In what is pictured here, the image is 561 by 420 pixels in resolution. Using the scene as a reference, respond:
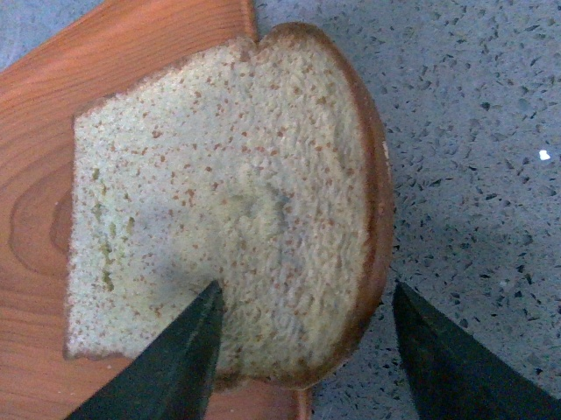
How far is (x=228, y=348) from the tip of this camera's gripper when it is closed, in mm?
28

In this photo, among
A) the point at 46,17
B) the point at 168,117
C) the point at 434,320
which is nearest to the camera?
the point at 434,320

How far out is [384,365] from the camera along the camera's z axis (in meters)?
0.112

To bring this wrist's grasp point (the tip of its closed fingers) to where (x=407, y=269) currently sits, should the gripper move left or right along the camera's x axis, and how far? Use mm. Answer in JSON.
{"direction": "right", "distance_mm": 33}

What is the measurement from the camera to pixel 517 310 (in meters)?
0.099

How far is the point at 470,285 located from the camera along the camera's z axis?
0.105 m

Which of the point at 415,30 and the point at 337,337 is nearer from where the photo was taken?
the point at 337,337

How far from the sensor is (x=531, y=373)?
0.096 m

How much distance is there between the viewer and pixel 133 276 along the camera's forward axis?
0.425 feet

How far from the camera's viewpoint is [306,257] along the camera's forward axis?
9.0 centimetres

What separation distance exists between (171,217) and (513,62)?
0.121 m

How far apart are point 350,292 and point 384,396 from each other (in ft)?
0.166

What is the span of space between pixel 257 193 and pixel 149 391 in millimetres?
56

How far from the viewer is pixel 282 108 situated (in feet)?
0.321

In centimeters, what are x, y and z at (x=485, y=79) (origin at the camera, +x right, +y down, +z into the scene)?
(6.5, -4.3, 10.9)

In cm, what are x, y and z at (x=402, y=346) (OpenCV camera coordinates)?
(3.4, 3.6, 9.6)

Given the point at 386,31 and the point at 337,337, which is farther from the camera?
the point at 386,31

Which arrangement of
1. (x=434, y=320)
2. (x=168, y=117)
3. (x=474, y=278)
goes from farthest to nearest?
(x=168, y=117) → (x=474, y=278) → (x=434, y=320)

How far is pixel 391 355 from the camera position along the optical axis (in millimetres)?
111

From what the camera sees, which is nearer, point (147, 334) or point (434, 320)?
point (434, 320)

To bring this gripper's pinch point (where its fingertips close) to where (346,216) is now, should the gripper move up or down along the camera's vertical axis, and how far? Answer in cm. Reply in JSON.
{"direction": "up", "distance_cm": 2.2}

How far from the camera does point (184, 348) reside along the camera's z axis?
7.2 cm

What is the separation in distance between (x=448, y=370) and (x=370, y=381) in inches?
1.78

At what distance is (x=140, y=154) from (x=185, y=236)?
0.040m

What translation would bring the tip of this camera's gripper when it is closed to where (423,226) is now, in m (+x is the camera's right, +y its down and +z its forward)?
(0.038, -0.019, 0.012)

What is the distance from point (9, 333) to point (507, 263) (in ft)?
0.824

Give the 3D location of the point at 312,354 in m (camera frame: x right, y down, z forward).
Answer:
(0.008, 0.035, 0.087)
